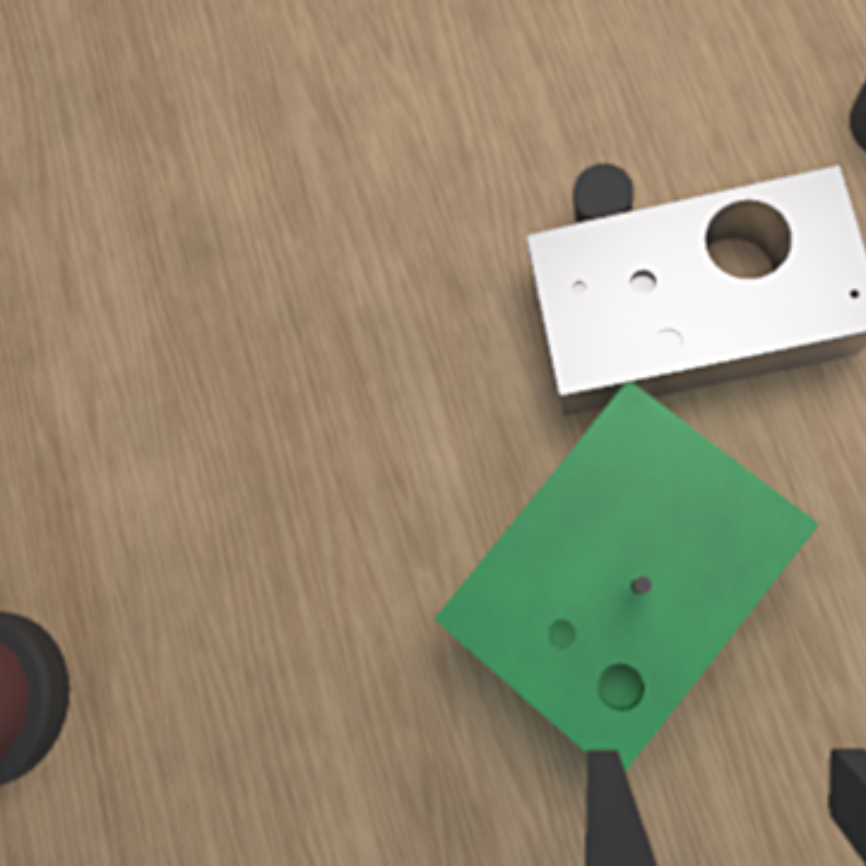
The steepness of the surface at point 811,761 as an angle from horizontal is 0°.
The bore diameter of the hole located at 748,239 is 41 mm.
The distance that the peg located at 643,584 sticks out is 39 mm.
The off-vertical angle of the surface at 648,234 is 90°.
